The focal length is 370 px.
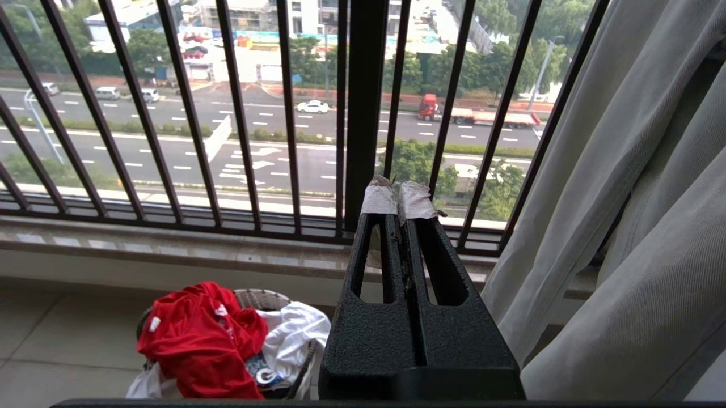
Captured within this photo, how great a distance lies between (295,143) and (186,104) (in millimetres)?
284

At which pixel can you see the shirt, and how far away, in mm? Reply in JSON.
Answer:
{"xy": [199, 335], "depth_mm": 807}

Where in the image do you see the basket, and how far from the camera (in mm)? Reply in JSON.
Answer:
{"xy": [249, 297], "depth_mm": 963}

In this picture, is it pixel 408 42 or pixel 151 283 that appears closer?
pixel 408 42

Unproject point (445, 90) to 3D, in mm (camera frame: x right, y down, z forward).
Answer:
(194, -272, 864)

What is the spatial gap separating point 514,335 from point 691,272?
1.210 ft

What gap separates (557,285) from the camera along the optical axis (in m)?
0.473

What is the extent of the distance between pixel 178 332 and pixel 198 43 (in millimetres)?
657

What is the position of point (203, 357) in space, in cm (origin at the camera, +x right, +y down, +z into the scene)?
(-33.0, 31.5, 75.5)

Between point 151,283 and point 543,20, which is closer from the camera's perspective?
point 543,20

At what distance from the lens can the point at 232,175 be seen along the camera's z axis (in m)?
1.078

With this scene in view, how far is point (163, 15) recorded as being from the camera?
782 millimetres

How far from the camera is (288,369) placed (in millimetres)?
808

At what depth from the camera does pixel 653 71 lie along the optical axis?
33.7 cm

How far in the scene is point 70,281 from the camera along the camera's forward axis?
4.191ft

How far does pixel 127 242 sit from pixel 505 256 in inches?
44.05

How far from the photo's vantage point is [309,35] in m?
0.809

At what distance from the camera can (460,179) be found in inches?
41.01
